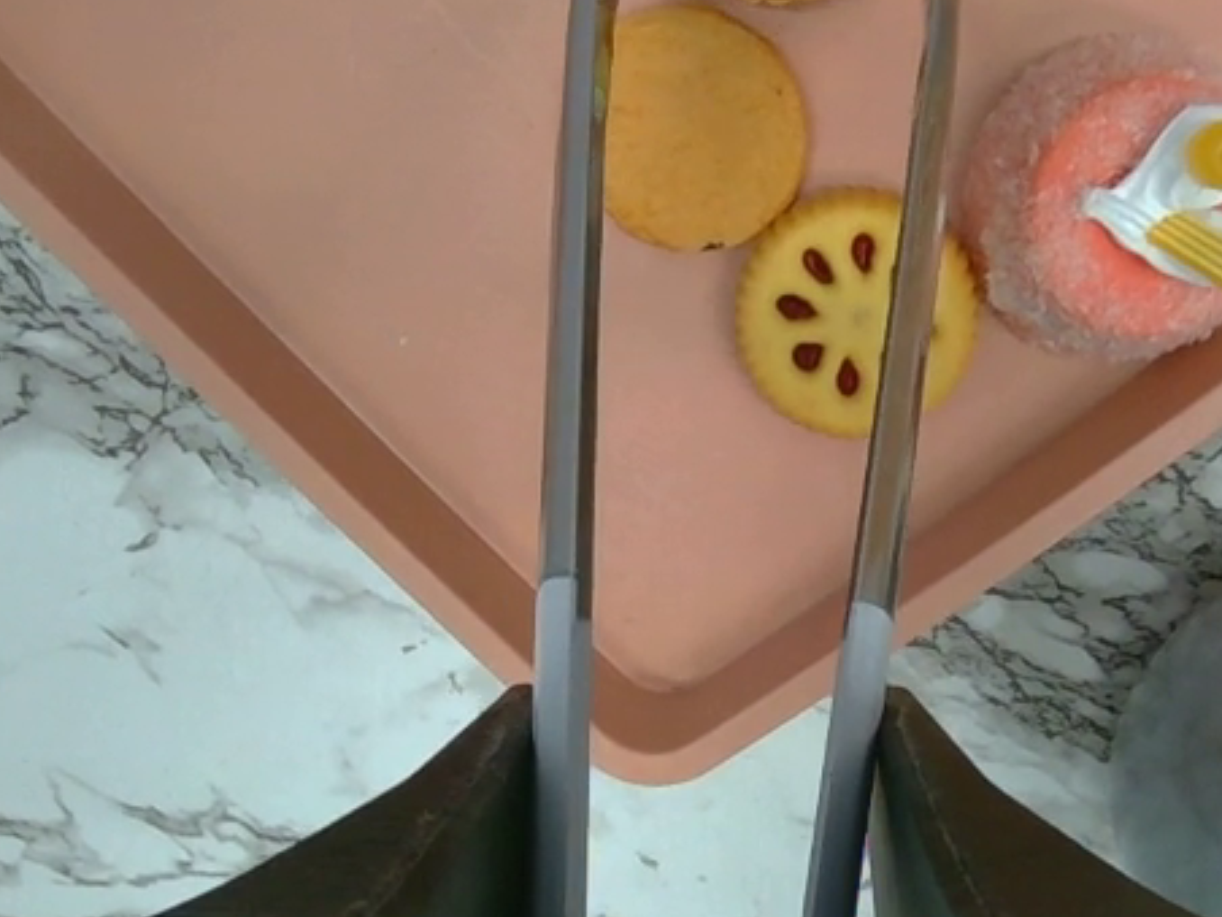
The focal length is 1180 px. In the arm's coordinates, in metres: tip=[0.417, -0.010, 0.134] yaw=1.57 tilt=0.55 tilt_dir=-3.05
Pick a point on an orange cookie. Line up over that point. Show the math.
Orange cookie: at (704, 101)
Where the gripper would land: (754, 499)
Error right in the picture ≈ -0.008 m
Error up in the picture ≈ 0.076 m
Picture right, in the arm's axes = (cos(yaw), sin(yaw)) = (cos(1.57), sin(1.57)) = (0.001, 1.000)
Picture up, in the arm's axes = (-sin(yaw), cos(yaw)) = (-1.000, 0.001)
Move = error right * picture right + error up * picture up = -0.008 * (0.001, 1.000) + 0.076 * (-1.000, 0.001) = (-0.076, -0.008) m
Target = tip + move = (0.417, -0.010) + (-0.076, -0.008) = (0.341, -0.018) m
Distance to move = sqrt((-0.076)^2 + (-0.008)^2) = 0.076 m
Lined up before moving (within 0.02 m)? 0.076 >= 0.02, so no
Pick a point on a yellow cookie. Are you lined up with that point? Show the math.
Yellow cookie: at (817, 277)
Where the gripper would land: (754, 499)
Error right in the picture ≈ 0.012 m
Error up in the picture ≈ 0.046 m
Picture right, in the arm's axes = (cos(yaw), sin(yaw)) = (cos(1.57), sin(1.57)) = (0.001, 1.000)
Picture up, in the arm's axes = (-sin(yaw), cos(yaw)) = (-1.000, 0.001)
Move = error right * picture right + error up * picture up = 0.012 * (0.001, 1.000) + 0.046 * (-1.000, 0.001) = (-0.046, 0.012) m
Target = tip + move = (0.417, -0.010) + (-0.046, 0.012) = (0.371, 0.002) m
Distance to move = sqrt((-0.046)^2 + 0.012^2) = 0.048 m
Lined up (within 0.02 m)? 0.048 >= 0.02, so no
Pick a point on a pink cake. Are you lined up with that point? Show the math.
Pink cake: at (1088, 106)
Where the gripper would land: (754, 499)
Error right in the picture ≈ 0.055 m
Error up in the picture ≈ 0.075 m
Picture right, in the arm's axes = (cos(yaw), sin(yaw)) = (cos(1.57), sin(1.57)) = (0.001, 1.000)
Picture up, in the arm's axes = (-sin(yaw), cos(yaw)) = (-1.000, 0.001)
Move = error right * picture right + error up * picture up = 0.055 * (0.001, 1.000) + 0.075 * (-1.000, 0.001) = (-0.075, 0.055) m
Target = tip + move = (0.417, -0.010) + (-0.075, 0.055) = (0.342, 0.045) m
Distance to move = sqrt((-0.075)^2 + 0.055^2) = 0.093 m
Lined up (within 0.02 m)? 0.093 >= 0.02, so no
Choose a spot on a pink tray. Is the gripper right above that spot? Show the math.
Pink tray: at (236, 79)
Where the gripper would land: (754, 499)
Error right in the picture ≈ -0.098 m
Error up in the picture ≈ 0.081 m
Picture right, in the arm's axes = (cos(yaw), sin(yaw)) = (cos(1.57), sin(1.57)) = (0.001, 1.000)
Picture up, in the arm's axes = (-sin(yaw), cos(yaw)) = (-1.000, 0.001)
Move = error right * picture right + error up * picture up = -0.098 * (0.001, 1.000) + 0.081 * (-1.000, 0.001) = (-0.081, -0.098) m
Target = tip + move = (0.417, -0.010) + (-0.081, -0.098) = (0.336, -0.108) m
Distance to move = sqrt((-0.081)^2 + (-0.098)^2) = 0.127 m
Lined up (within 0.02 m)? 0.127 >= 0.02, so no
